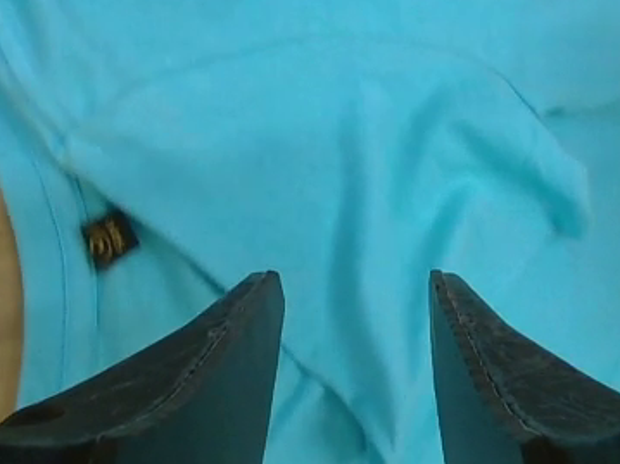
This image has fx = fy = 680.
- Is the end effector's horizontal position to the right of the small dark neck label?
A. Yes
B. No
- A
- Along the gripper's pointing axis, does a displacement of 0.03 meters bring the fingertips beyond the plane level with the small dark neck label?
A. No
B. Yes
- A
